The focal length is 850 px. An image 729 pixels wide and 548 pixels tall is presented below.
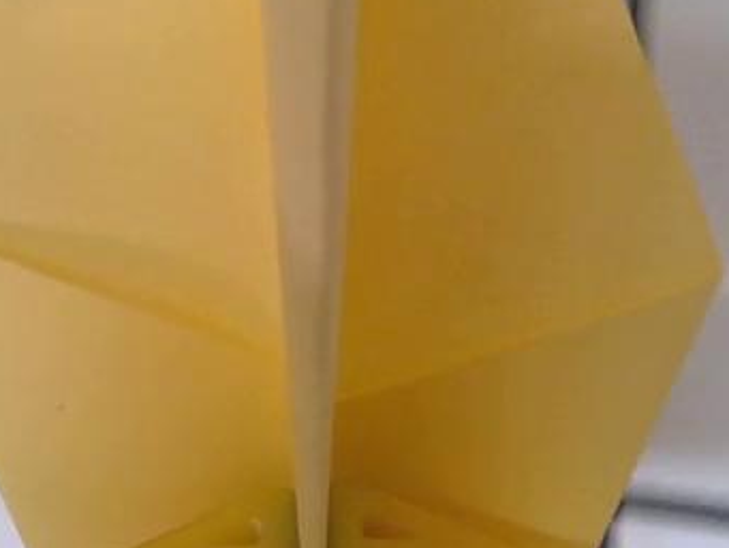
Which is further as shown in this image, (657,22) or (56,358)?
(657,22)

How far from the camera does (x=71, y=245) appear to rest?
0.090 metres

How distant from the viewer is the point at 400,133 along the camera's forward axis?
3.52 inches

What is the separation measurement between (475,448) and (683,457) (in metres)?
0.062

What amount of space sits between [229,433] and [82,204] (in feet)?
0.097

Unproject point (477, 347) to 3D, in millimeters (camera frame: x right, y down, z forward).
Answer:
(12, 8, 91)

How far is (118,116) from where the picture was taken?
90mm

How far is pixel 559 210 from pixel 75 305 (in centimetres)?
5.4

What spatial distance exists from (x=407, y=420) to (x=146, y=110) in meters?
0.043

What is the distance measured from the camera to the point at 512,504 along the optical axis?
0.316ft

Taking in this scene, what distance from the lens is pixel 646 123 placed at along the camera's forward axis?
98 mm

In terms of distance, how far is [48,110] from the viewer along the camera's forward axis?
0.091m

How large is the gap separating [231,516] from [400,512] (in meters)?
0.016

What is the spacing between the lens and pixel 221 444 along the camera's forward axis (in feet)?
0.297

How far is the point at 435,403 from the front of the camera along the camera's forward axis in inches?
3.58

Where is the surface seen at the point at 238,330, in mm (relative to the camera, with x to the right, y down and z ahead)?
(-13, 6, 88)

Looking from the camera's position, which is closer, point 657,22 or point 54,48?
point 54,48

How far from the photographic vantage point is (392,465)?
0.299 ft

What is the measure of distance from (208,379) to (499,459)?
0.033m

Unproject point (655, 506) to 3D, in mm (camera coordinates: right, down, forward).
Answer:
(46, 37, 142)
